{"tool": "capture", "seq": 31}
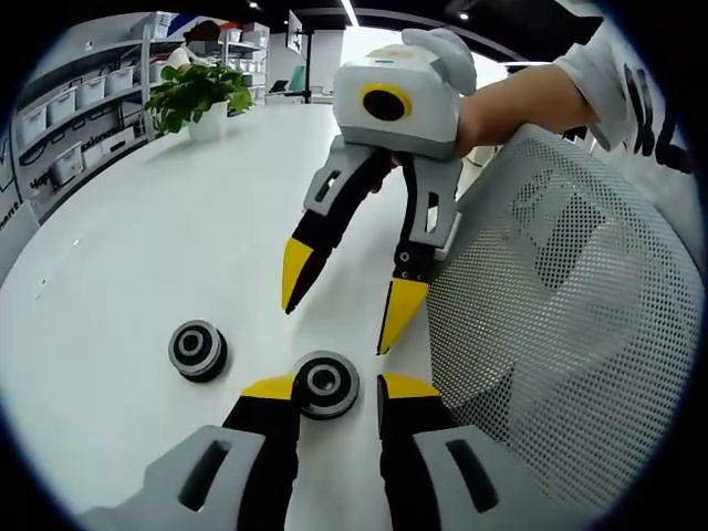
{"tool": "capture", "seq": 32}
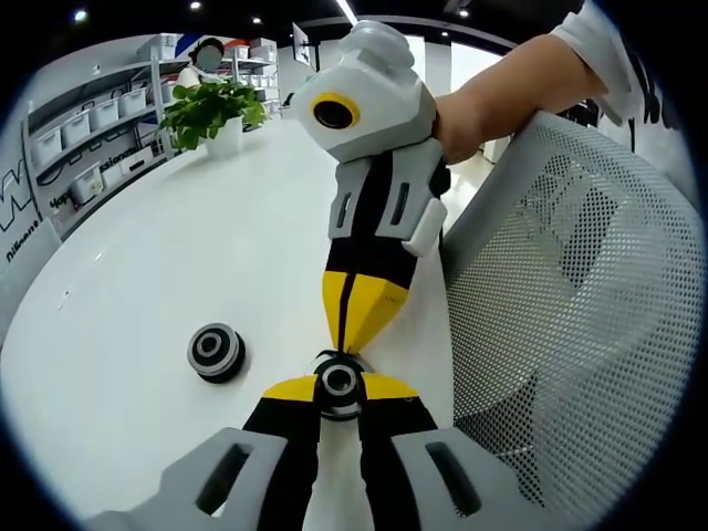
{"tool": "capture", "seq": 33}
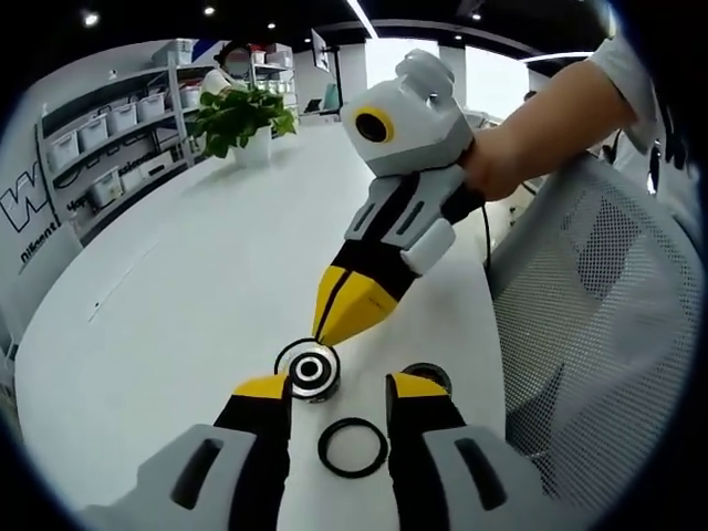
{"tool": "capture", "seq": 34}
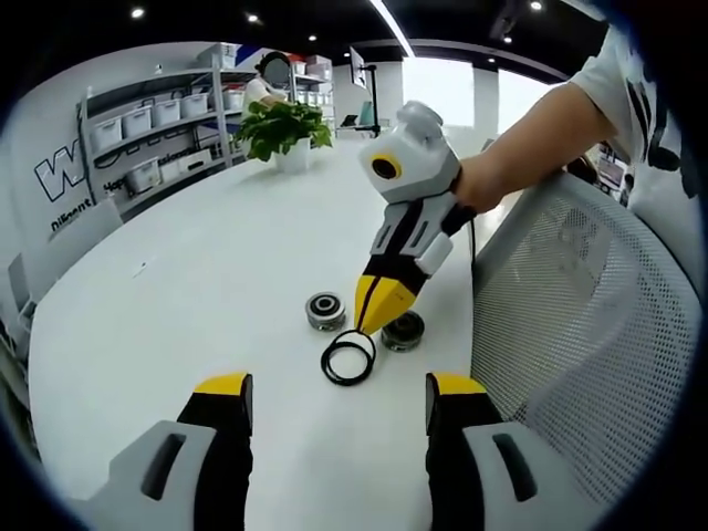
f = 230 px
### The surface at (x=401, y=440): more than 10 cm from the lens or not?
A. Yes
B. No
A

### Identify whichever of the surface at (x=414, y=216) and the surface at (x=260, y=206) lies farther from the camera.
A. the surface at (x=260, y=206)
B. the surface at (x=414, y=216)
A

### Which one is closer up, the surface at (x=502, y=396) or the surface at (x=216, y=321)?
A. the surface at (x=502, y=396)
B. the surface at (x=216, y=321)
A

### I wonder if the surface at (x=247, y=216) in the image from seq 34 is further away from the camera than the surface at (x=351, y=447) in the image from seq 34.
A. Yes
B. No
A

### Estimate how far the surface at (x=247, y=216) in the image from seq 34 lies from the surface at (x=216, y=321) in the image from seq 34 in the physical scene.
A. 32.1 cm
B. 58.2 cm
A

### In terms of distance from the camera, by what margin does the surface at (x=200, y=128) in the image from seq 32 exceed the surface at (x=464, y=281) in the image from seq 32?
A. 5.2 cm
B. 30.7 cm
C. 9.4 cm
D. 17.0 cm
B

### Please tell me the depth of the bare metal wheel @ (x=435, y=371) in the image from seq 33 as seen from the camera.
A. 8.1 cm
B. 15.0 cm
B

